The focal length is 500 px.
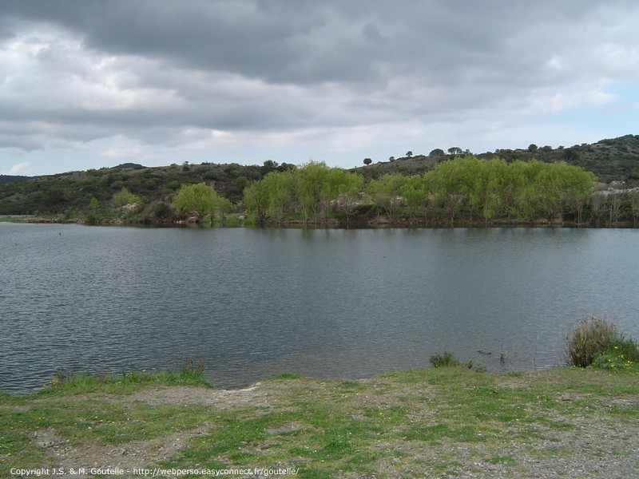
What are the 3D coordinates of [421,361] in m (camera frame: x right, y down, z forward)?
(4.00, 4.79, 19.78)

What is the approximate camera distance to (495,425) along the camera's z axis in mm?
10930

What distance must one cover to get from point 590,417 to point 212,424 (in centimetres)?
864

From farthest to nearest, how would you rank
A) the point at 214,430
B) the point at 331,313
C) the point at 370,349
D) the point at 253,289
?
the point at 253,289, the point at 331,313, the point at 370,349, the point at 214,430

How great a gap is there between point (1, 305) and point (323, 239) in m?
52.9

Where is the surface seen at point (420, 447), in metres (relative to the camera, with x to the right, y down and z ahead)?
(1.94, 4.00, 9.66)

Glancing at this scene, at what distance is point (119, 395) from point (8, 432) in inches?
148

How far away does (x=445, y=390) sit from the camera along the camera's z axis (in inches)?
567

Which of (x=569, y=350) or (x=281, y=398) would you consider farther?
(x=569, y=350)

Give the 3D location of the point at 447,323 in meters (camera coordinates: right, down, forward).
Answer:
(6.50, 4.27, 25.52)

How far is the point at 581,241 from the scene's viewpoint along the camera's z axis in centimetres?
6894

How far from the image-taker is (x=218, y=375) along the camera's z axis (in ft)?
60.4

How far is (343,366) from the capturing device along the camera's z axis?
19.5 meters

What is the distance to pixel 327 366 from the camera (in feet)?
63.8

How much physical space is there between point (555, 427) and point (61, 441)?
34.4 feet

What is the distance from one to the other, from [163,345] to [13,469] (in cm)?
1309

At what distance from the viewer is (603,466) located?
869 cm

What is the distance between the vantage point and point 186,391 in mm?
15336

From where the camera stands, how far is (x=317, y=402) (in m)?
13.5

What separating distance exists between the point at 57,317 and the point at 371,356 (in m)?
17.1

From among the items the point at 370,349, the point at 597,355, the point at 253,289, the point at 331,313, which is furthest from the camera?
the point at 253,289

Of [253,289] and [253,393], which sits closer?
[253,393]
